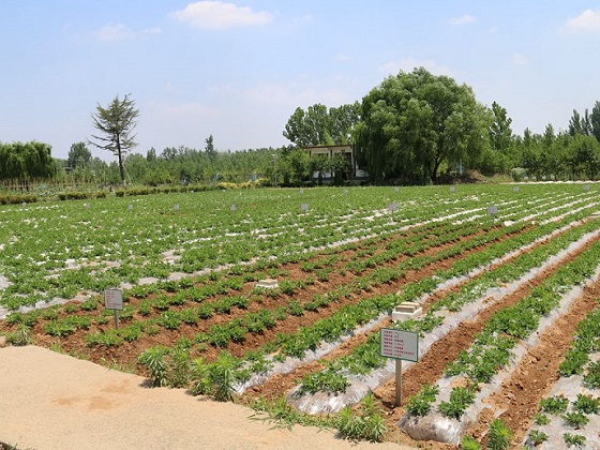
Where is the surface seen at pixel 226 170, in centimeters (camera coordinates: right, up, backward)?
(-1039, 767, -7960)

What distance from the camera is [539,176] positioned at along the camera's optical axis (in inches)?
2605

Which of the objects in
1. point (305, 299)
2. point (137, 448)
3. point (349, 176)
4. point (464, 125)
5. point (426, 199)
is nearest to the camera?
point (137, 448)

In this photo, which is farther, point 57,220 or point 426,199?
point 426,199

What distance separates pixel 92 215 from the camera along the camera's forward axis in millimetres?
26613

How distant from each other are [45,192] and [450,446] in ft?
158

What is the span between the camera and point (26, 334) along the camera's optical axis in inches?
338

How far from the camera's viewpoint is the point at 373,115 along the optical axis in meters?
59.4

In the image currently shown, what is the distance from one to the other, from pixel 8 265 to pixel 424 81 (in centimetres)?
5388

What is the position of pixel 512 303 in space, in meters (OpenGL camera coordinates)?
(3.87, -1.43, -10.07)

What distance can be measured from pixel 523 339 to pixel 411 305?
1.89 m

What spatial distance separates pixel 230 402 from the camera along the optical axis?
20.4ft

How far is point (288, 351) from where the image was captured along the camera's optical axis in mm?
7408

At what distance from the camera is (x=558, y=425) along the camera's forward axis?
5.24m

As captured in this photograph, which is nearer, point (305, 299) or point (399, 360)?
point (399, 360)

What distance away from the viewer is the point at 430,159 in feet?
192

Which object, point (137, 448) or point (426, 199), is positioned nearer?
point (137, 448)

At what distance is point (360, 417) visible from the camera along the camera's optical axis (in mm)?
5495

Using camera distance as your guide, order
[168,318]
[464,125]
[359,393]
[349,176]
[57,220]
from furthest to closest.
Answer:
[349,176], [464,125], [57,220], [168,318], [359,393]

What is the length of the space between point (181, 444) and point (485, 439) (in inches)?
112

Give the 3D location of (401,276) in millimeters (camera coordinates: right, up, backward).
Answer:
(2217, -1136, -12183)

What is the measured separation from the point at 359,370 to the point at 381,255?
769 cm

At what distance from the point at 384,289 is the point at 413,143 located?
4791 centimetres
